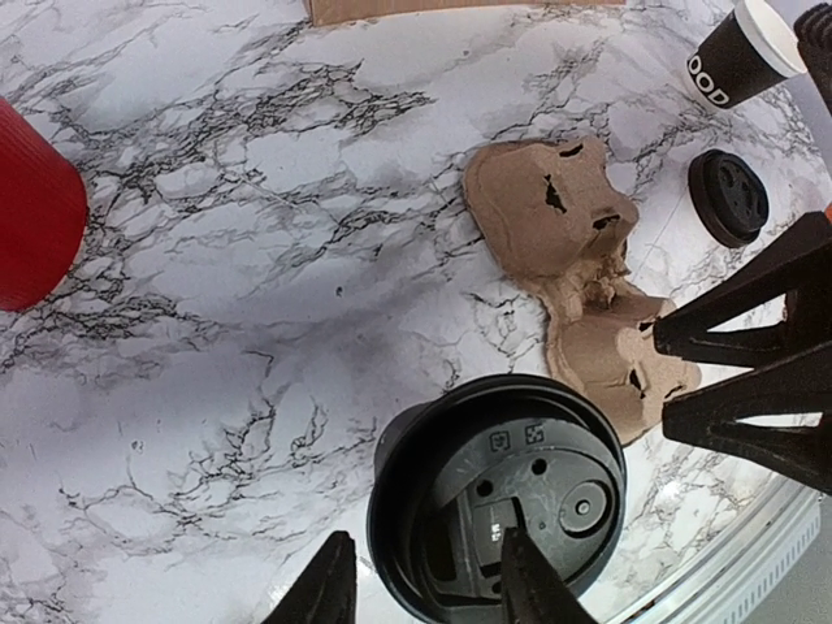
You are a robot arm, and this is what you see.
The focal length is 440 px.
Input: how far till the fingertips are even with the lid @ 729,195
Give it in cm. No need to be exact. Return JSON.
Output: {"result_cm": 25}
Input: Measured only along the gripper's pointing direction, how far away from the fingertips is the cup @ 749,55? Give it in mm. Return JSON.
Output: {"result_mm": 263}
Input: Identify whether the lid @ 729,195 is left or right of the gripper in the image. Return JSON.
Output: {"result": "right"}
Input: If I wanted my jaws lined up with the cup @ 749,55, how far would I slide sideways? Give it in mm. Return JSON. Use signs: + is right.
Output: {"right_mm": 274}
